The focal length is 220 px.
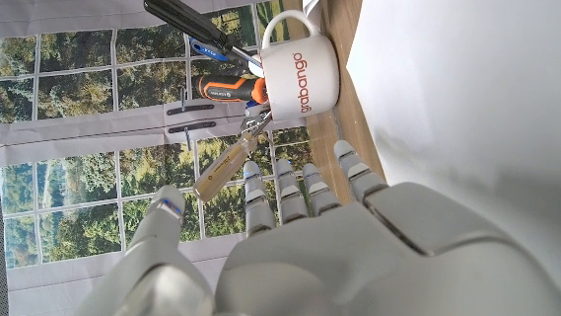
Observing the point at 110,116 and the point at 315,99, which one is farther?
the point at 110,116

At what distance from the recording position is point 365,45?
0.195 meters

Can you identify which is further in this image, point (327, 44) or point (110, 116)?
point (110, 116)

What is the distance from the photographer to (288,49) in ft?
0.879

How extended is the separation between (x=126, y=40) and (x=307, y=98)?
60.9 centimetres

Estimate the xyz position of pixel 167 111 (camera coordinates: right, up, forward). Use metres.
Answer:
(-0.301, 0.114, 0.563)

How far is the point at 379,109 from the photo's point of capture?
19.4 cm

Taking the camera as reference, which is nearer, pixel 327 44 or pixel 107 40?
pixel 327 44

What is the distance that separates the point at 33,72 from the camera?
1.788 feet

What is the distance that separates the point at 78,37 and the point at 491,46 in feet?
2.803

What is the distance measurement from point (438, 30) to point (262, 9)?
0.608 metres

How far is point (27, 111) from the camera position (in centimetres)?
52.4

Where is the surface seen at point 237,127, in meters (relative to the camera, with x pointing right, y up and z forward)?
(-0.115, 0.072, 0.568)

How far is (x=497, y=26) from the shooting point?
0.090 m

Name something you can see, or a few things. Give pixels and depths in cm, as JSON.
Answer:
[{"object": "paper", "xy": [477, 89], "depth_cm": 10.2}, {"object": "white mug", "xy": [300, 74], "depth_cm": 26.3}]

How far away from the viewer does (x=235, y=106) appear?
1.901 ft

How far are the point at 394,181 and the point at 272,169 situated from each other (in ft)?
1.302

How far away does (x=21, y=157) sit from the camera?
0.503 metres
